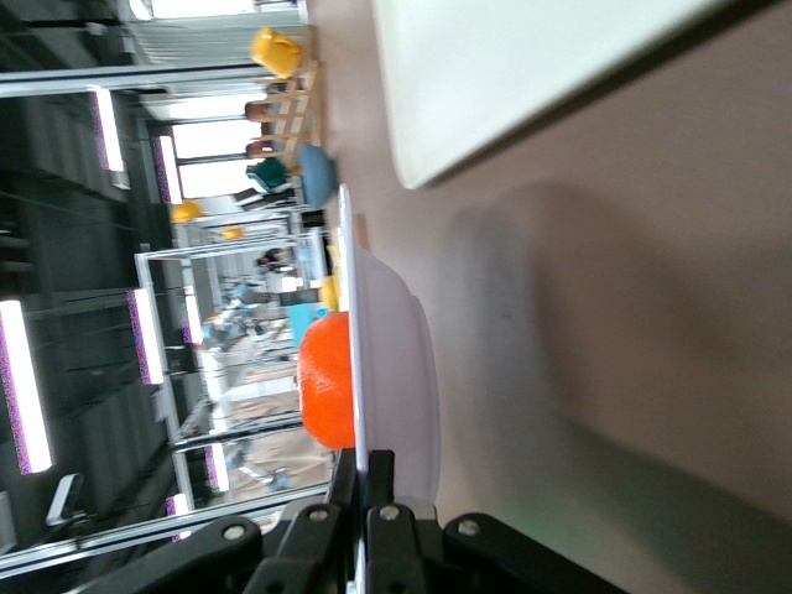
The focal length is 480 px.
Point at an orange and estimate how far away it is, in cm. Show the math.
Position in the image: (323, 361)
Endpoints: (322, 318), (328, 446)
Size in pixels = √((328 - 322)² + (446 - 318)²) = 128 px
Real size ≈ 6.2 cm
Distance = focal length · real size / size in pixels = 480 · 6.2 / 128 = 23.2 cm
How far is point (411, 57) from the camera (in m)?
0.346
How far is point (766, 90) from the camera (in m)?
0.107
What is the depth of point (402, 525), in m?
0.112
